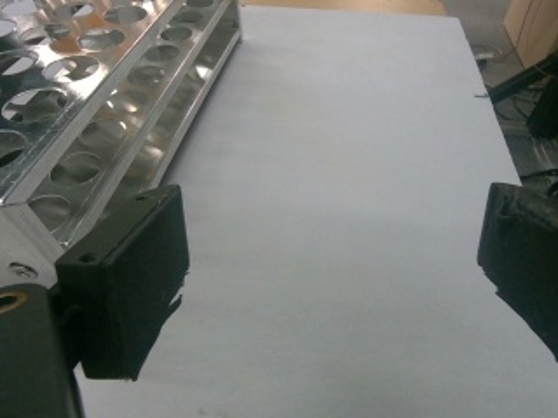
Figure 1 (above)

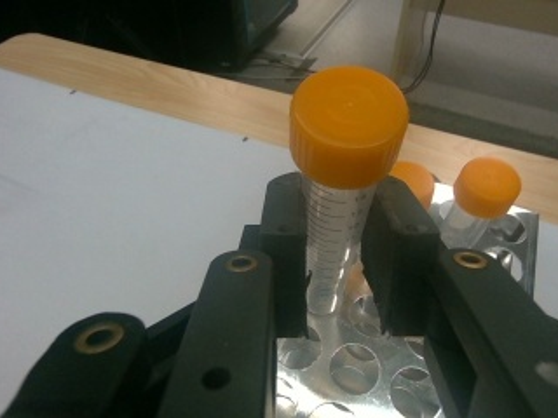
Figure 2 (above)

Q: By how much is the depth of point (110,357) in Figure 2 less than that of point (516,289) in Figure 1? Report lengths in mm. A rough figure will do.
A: 25
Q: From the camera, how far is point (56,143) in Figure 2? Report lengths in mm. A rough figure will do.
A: 352
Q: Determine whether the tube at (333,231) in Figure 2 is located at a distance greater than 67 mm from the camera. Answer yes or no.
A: Yes.
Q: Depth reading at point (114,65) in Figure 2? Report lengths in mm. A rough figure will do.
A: 473
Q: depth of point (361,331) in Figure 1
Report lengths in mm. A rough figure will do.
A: 152
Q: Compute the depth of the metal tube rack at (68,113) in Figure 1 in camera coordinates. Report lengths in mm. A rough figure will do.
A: 130
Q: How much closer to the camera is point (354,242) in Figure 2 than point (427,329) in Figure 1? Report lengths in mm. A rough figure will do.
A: 58
